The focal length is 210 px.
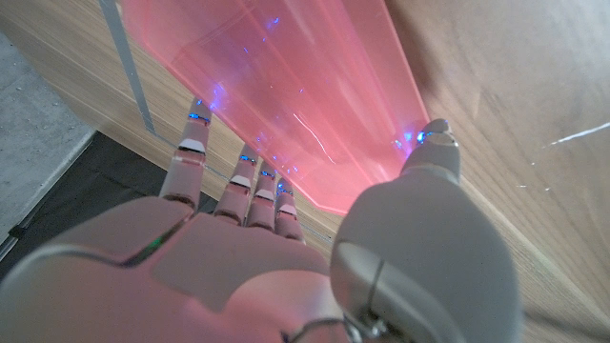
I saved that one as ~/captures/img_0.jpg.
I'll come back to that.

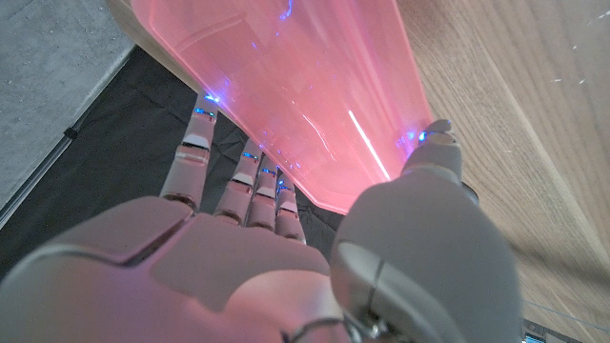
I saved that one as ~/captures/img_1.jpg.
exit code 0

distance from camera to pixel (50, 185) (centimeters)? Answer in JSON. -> {"value_cm": 64.4}
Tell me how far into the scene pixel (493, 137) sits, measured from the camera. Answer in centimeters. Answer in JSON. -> {"value_cm": 25.6}
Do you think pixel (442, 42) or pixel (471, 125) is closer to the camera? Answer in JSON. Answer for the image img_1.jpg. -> {"value": "pixel (442, 42)"}
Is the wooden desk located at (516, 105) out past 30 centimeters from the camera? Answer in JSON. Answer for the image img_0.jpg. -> {"value": false}
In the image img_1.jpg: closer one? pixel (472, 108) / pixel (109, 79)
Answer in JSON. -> {"value": "pixel (472, 108)"}
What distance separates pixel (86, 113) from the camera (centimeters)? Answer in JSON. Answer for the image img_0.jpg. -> {"value_cm": 51.0}
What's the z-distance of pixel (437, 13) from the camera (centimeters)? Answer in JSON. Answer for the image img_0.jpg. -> {"value_cm": 10.8}
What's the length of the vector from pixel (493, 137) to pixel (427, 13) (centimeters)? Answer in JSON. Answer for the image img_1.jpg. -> {"value_cm": 16.5}
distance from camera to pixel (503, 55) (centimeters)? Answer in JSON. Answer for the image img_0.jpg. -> {"value_cm": 11.0}
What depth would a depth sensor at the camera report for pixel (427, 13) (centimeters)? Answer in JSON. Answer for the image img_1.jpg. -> {"value_cm": 18.9}
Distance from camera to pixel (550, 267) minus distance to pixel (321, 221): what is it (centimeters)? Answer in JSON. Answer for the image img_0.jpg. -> {"value_cm": -18.8}
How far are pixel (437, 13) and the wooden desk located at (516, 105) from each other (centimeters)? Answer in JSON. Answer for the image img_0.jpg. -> {"value_cm": 7.3}
